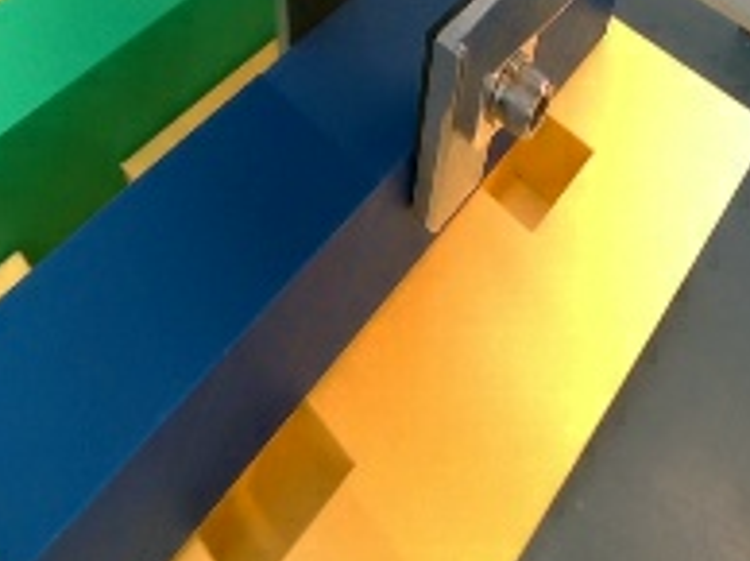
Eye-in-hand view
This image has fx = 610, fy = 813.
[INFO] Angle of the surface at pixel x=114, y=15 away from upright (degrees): 89
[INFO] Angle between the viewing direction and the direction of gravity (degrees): 32
